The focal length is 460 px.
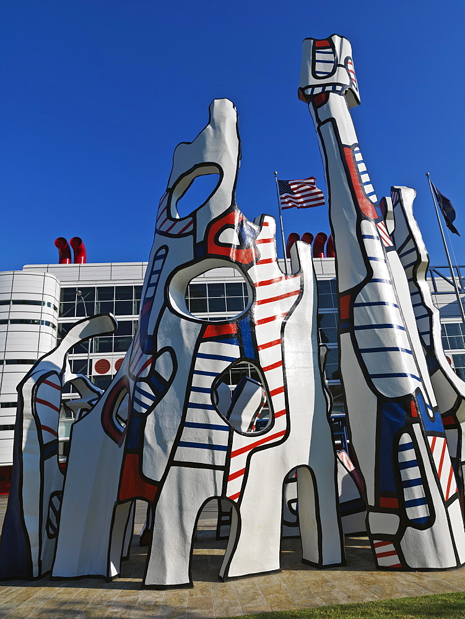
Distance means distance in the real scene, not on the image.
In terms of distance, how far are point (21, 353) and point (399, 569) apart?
32.9 meters

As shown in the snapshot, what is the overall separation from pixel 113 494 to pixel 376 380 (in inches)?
261

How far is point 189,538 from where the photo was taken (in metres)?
9.22

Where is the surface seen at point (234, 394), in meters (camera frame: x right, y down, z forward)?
(0.06, 2.90, 15.56)

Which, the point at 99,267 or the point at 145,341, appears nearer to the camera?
the point at 145,341

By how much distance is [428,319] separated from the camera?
1450cm

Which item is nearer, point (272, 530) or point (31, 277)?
point (272, 530)

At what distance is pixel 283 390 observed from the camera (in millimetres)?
10867

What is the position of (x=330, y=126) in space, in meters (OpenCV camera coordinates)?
(2.94, -5.46, 13.63)

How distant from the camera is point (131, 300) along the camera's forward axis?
128 feet

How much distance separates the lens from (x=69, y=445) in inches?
462

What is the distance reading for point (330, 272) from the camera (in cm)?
3972

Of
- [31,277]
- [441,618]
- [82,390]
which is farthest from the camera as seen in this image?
[31,277]

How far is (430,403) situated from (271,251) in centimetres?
543

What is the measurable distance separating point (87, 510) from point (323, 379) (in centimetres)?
663

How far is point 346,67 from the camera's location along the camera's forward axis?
14.8m

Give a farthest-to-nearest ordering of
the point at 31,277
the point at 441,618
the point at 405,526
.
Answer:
the point at 31,277, the point at 405,526, the point at 441,618

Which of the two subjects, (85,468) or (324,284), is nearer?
(85,468)

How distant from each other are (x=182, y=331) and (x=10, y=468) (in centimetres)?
3009

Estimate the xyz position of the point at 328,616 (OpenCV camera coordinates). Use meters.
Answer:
(1.53, 4.90, 7.28)

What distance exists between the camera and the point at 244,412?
14836 millimetres

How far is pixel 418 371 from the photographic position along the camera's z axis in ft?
36.3

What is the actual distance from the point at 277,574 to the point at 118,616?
11.2 feet
